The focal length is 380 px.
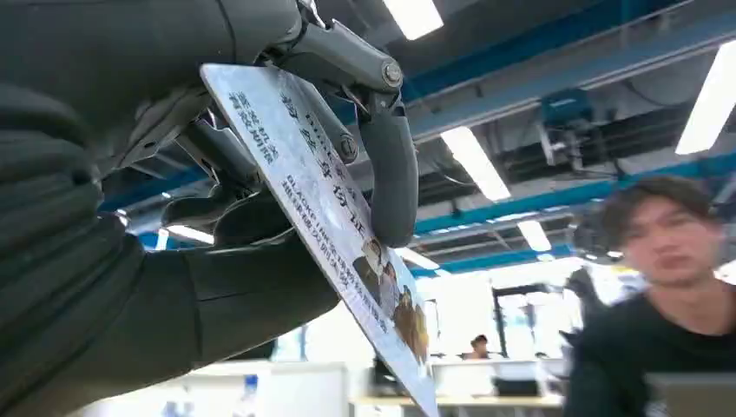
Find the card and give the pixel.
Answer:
[331, 217]

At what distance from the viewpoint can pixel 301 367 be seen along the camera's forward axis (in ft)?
1.882
